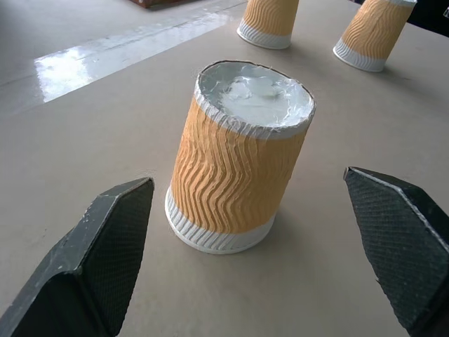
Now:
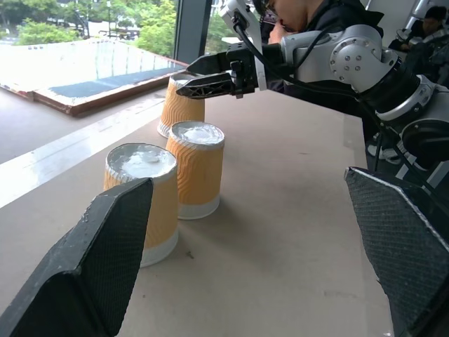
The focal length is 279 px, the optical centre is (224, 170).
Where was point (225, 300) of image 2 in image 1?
[325, 216]
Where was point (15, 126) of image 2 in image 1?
[88, 11]
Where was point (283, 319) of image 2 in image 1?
hidden
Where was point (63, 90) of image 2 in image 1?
out of view
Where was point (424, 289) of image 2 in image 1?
on the gripper
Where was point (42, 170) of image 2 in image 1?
[119, 57]
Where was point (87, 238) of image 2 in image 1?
on the gripper
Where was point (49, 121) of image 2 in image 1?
[122, 10]
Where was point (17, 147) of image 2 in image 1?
[92, 32]
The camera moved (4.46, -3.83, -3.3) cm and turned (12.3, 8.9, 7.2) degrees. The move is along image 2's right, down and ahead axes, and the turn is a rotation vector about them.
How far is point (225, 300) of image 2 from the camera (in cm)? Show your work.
Match in image 1: (325, 216)
Lens distortion: small
Without the rotation = (325, 216) rotated by (-12.3, -8.9, -7.2) degrees = (291, 266)
Parallax in x = 291 − 225 = 66 px
Pixels from centre = 291 − 224 = 67 px
Depth = (focal length × move right − pixels from centre × move ahead) ÷ parallax = (279 × 4.46 − 67 × (-3.3)) ÷ 66 = (1244.34 − (-221.1)) ÷ 66 = 1465.44 ÷ 66 = 22.2 cm
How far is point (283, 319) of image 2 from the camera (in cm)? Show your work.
Match in image 1: hidden, so can't triangulate
Depth by eye ≈ 21.7 cm
